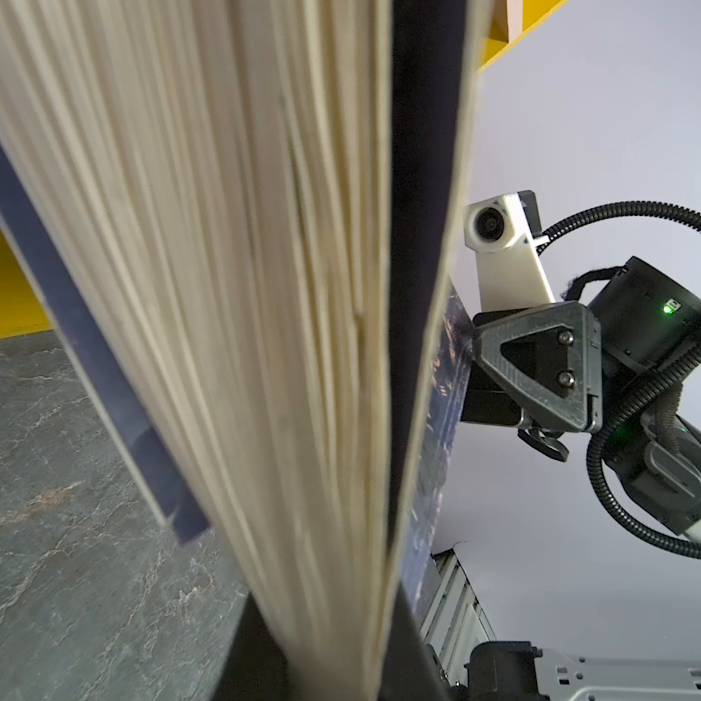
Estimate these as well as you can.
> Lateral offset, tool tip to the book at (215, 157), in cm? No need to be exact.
1 centimetre left.
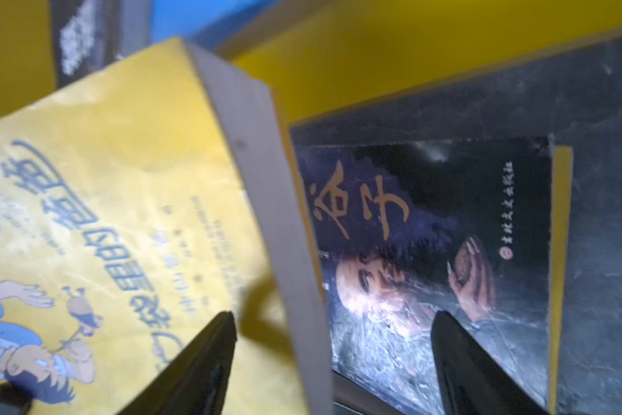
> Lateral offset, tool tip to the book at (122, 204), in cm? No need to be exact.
7 centimetres left.
